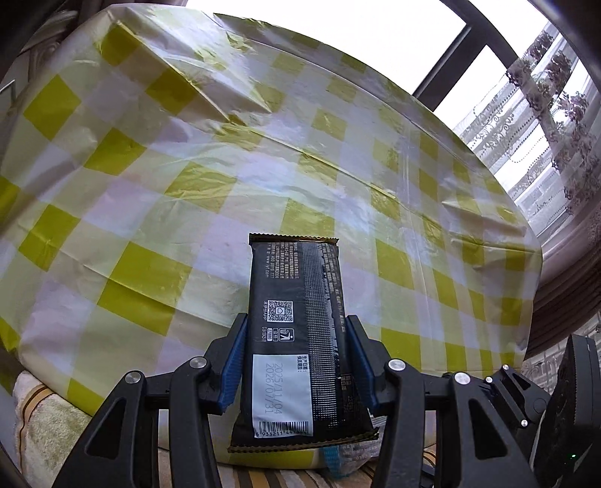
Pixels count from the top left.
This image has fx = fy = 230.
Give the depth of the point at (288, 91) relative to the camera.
31.0 cm, roughly.

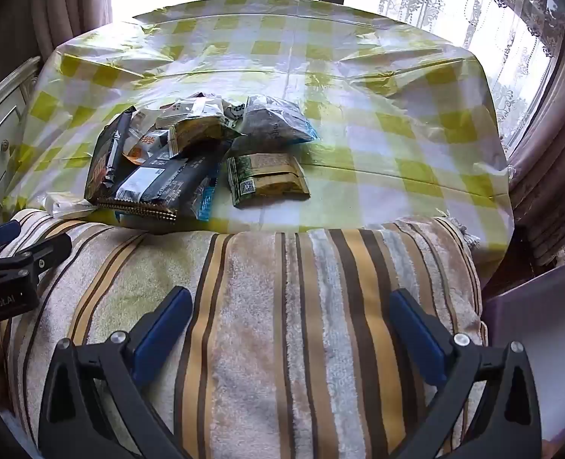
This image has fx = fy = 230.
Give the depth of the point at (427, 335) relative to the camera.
7.0 cm, roughly.

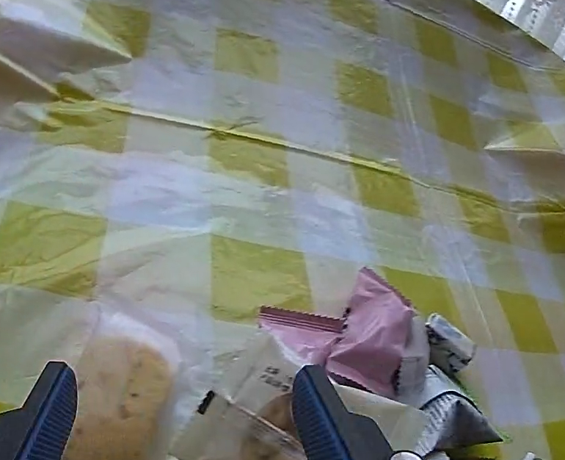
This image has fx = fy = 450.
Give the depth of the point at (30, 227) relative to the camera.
20.0 cm, roughly.

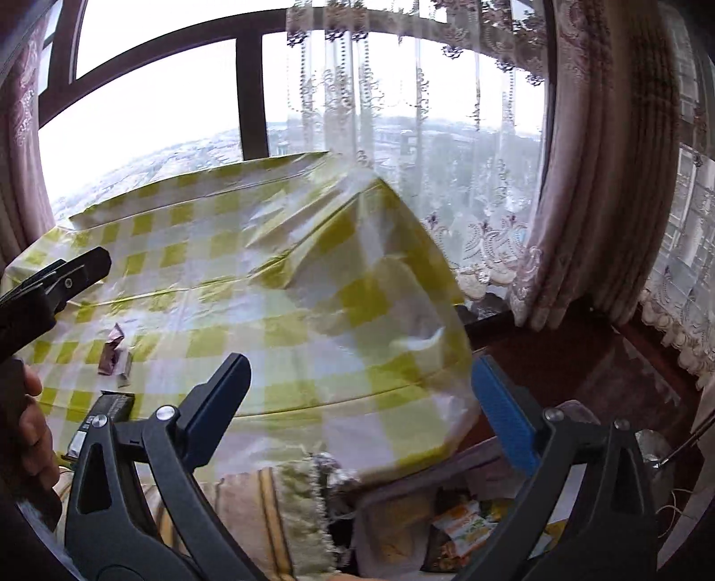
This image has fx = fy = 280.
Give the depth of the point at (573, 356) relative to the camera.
100.4 cm, roughly.

